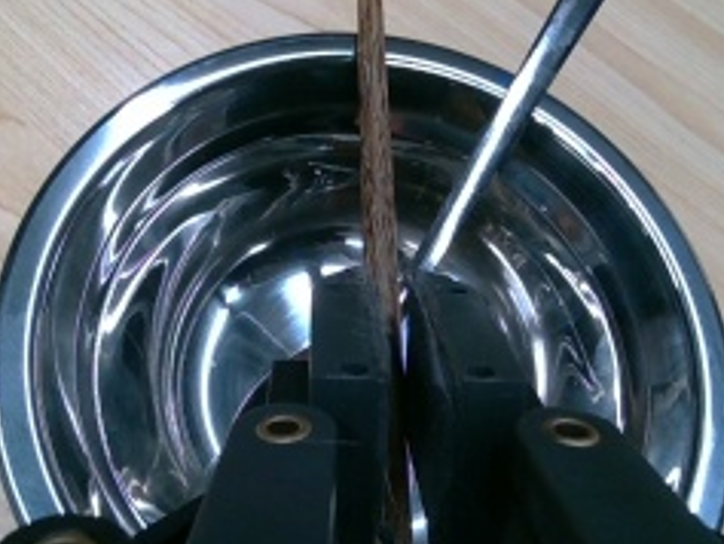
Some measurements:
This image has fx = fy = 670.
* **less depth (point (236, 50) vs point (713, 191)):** Point (236, 50)
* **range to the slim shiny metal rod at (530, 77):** 149 mm
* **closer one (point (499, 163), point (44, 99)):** Point (499, 163)
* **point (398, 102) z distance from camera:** 156 mm
